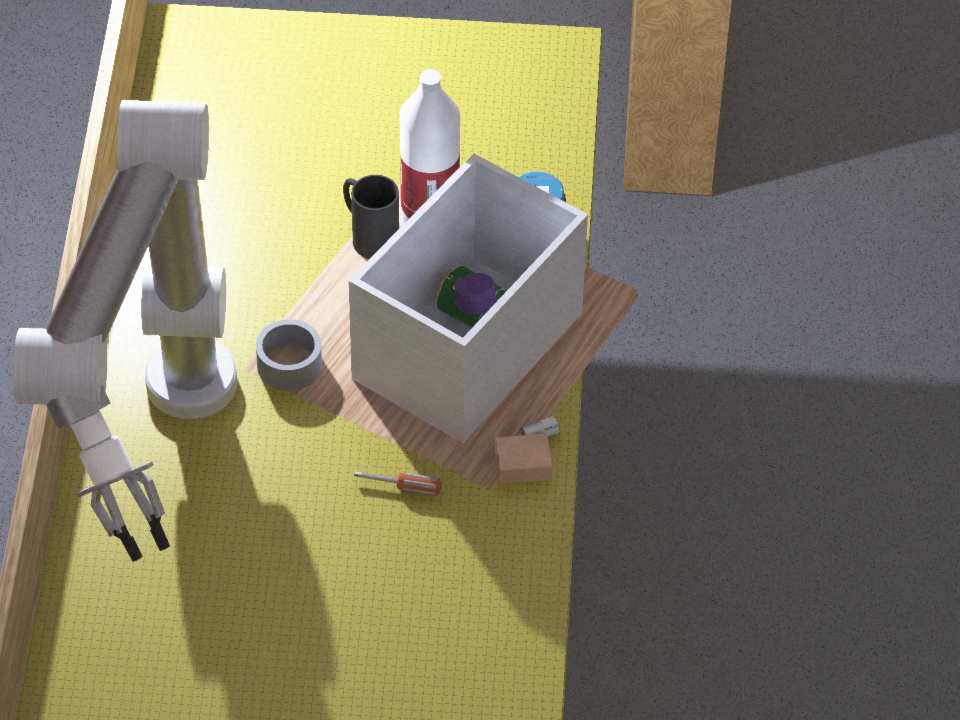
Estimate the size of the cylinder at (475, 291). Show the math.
Physical size ≈ 6.0 cm
Edge pixels: (472, 274), (479, 313)
Size in pixels = √((479 - 472)² + (313 - 274)²) = 40 px
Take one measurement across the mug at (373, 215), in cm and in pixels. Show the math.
Physical size ≈ 7.0 cm
Edge pixels: (352, 219), (398, 212)
Size in pixels = √((398 - 352)² + (219 - 212)²) = 47 px
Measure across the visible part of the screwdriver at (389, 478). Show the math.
Physical size ≈ 12.5 cm
Edge pixels: (354, 473), (440, 487)
Size in pixels = √((440 - 354)² + (487 - 473)²) = 87 px
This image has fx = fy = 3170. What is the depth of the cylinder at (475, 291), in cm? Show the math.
Depth = focal length · physical size / size in pixels = 3170 · 6.0 / 40 = 475.5 cm
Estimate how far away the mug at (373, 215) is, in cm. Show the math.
Depth = focal length · physical size / size in pixels = 3170 · 7.0 / 47 = 472.1 cm
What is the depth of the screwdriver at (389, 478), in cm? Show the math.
Depth = focal length · physical size / size in pixels = 3170 · 12.5 / 87 = 455.5 cm
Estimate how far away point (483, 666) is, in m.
4.298
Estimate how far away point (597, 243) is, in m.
5.935
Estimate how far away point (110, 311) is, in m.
4.106
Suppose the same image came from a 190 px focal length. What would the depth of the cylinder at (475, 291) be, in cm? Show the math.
Depth = focal length · physical size / size in pixels = 190 · 6.0 / 40 = 28.5 cm
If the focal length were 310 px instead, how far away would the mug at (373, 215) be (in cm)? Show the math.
Depth = focal length · physical size / size in pixels = 310 · 7.0 / 47 = 46.2 cm
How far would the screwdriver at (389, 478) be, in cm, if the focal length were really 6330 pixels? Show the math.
Depth = focal length · physical size / size in pixels = 6330 · 12.5 / 87 = 909.5 cm
